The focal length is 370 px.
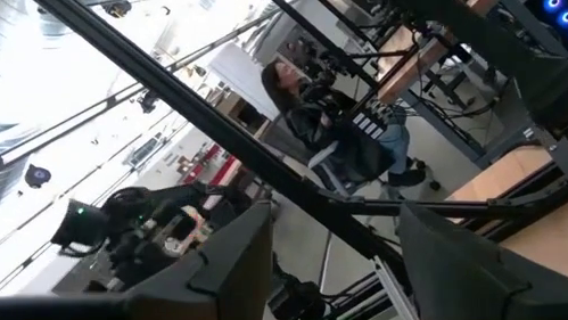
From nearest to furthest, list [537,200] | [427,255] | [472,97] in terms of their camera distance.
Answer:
[427,255], [537,200], [472,97]

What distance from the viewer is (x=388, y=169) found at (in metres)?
2.16

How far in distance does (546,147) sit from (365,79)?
140.4cm

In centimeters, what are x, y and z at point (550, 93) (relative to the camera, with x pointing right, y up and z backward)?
(32.8, 8.1, -43.1)

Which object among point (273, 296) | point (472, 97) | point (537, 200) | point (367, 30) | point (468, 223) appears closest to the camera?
point (537, 200)

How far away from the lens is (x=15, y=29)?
2.48m

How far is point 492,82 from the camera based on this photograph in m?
2.21

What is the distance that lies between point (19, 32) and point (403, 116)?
2.54 meters

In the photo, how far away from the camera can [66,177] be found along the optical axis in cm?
449.4

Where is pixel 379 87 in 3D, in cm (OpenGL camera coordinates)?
(49.5, 37.6, -187.1)

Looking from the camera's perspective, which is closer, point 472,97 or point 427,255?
point 427,255

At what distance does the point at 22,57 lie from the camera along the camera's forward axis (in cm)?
265.0

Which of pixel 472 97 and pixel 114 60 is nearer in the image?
pixel 114 60

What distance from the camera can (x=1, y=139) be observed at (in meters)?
2.85

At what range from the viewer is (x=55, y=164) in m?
4.37

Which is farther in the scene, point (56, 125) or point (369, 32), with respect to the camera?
point (56, 125)

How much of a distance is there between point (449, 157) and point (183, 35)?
11.991 ft

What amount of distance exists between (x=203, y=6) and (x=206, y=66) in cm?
78.3

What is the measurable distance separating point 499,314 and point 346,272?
9.132 ft

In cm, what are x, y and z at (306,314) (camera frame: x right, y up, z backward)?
(4.9, -32.5, -77.5)

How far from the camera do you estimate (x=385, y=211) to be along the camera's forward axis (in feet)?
1.93

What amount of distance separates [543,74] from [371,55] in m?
1.56

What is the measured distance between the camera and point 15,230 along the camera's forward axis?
4.10 metres
